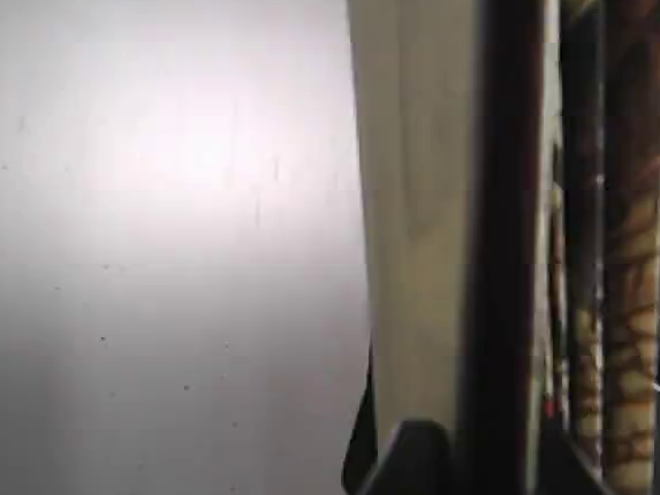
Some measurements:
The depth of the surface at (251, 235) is 45.4 centimeters.
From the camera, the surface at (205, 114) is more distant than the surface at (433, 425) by 28.1 centimeters.
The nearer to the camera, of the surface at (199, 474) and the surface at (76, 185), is the surface at (76, 185).
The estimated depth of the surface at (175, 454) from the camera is 37.4 centimeters.
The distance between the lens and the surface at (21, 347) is 27.2 centimeters.
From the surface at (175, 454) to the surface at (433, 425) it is 27.4 centimeters.
